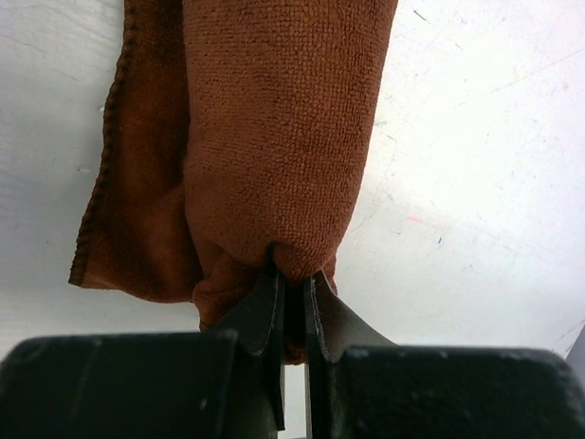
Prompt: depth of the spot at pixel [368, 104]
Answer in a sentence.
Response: The distance between the lens and the spot at pixel [368, 104] is 11 cm.

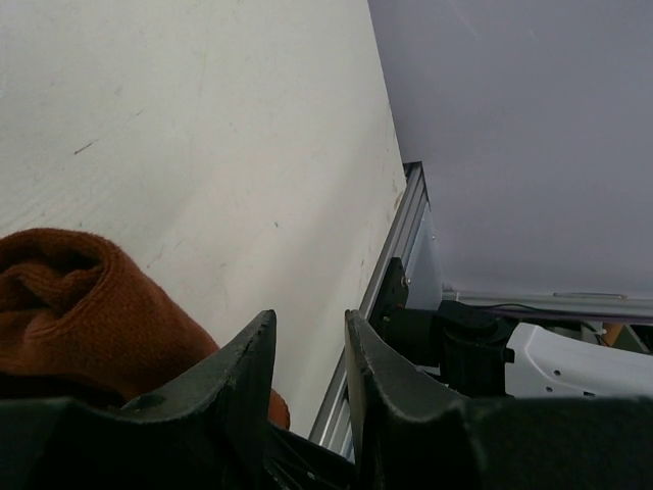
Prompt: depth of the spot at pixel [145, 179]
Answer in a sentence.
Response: The distance between the lens and the spot at pixel [145, 179] is 19 cm.

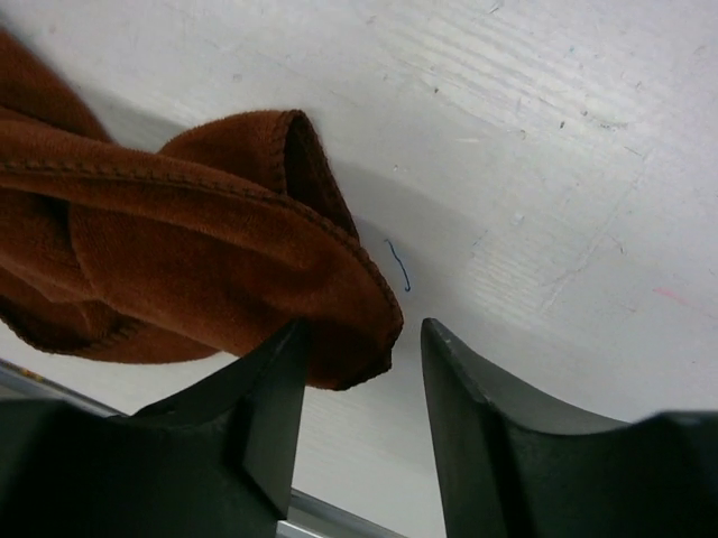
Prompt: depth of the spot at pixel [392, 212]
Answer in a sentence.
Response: The distance between the lens and the spot at pixel [392, 212] is 17 cm.

